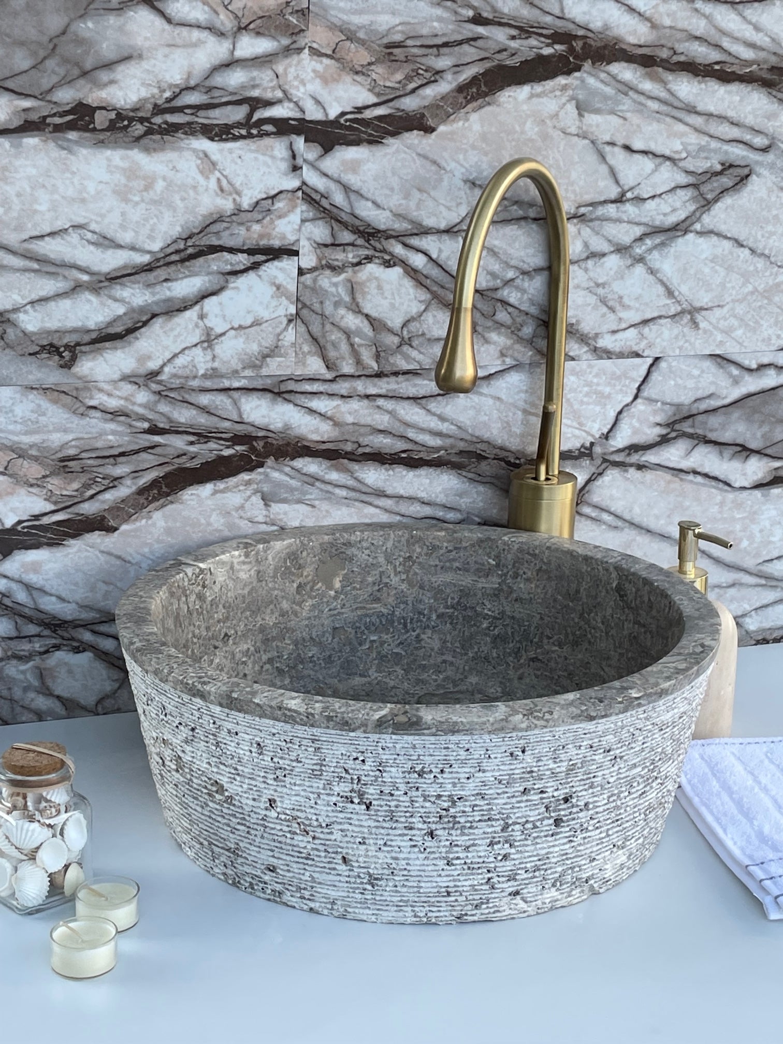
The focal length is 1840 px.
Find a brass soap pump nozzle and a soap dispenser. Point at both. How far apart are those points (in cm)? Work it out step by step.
Brass soap pump nozzle: at (692, 551), depth ≈ 144.2 cm
Soap dispenser: at (728, 644), depth ≈ 142.3 cm
Difference across the image ≈ 7.6 cm
Depth difference = 144.2 − 142.3 = 1.9 cm
Total distance = √(difference across the image² + depth difference²) = √(7.6² + 1.9²) = 7.8 cm
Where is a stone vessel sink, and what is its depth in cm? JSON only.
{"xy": [418, 716], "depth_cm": 110.2}
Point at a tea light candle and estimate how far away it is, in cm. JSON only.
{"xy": [84, 947], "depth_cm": 112.6}
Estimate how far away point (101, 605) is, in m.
1.428
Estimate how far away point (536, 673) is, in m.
1.444
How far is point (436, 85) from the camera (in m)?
1.409
